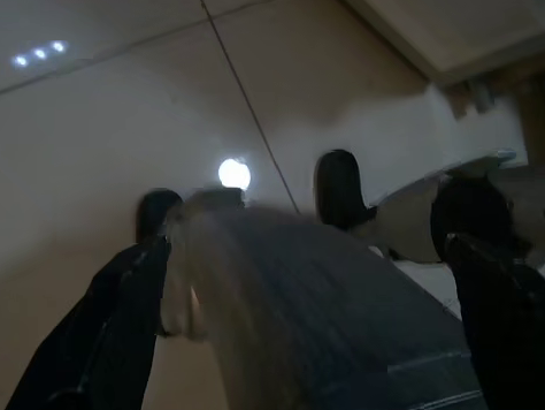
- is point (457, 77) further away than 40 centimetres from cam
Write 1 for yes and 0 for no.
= 1
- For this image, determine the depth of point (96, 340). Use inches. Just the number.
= 3.0
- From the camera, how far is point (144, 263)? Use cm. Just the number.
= 9.9
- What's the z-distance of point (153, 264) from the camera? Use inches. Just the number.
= 4.1
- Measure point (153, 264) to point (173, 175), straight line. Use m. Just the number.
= 0.516
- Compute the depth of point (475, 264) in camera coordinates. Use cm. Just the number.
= 10.0
